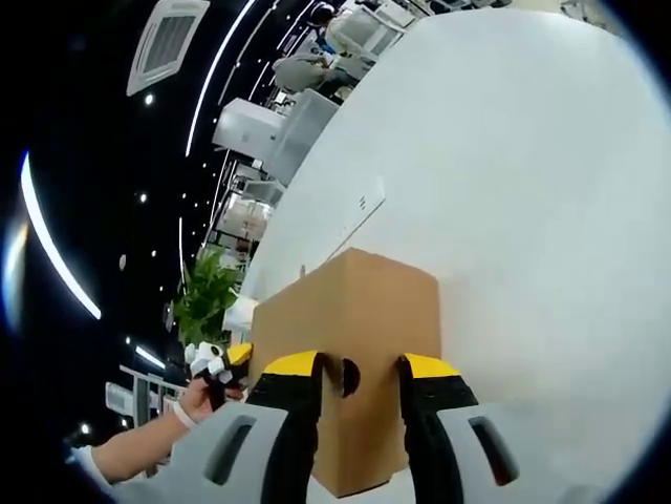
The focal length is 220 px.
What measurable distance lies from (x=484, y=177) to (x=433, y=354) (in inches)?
5.97

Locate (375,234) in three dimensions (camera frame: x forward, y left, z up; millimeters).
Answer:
(276, -34, 26)

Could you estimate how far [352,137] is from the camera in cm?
45.1

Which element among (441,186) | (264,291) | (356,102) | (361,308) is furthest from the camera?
(264,291)

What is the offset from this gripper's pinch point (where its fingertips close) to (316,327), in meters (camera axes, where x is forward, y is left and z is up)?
(0.007, 0.032, 0.010)

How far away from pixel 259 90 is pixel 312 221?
5.702m

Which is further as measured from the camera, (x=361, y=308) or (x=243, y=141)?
(x=243, y=141)

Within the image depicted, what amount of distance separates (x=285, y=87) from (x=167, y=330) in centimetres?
581.5

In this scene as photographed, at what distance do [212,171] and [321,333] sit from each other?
19.734ft

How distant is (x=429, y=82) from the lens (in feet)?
0.849

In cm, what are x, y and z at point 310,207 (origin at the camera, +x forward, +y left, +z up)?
(53.9, 9.5, 12.0)

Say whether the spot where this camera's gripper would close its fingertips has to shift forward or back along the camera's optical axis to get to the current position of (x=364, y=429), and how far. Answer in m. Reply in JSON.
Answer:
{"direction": "back", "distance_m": 0.040}

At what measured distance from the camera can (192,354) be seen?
0.325m

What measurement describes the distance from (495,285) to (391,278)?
0.078 m

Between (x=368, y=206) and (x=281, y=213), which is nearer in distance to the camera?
(x=368, y=206)

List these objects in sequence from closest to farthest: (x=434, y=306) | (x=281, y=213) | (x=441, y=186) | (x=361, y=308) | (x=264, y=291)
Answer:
(x=361, y=308)
(x=434, y=306)
(x=441, y=186)
(x=264, y=291)
(x=281, y=213)

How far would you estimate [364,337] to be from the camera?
0.363ft

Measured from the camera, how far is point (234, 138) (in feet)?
12.393

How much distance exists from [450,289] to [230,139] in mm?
5127

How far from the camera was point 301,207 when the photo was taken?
61.2 cm

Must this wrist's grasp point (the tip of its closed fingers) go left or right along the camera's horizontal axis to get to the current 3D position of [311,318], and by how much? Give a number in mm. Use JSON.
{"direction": "left", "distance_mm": 36}

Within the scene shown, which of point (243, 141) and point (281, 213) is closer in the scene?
point (281, 213)

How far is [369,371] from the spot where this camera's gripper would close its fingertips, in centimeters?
2.5

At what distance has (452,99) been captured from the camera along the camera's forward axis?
20.9cm

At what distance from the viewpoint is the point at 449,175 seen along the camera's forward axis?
196 mm

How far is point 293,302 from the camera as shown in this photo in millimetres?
181

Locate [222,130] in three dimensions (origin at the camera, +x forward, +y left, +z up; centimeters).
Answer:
(358.2, 267.2, 264.0)
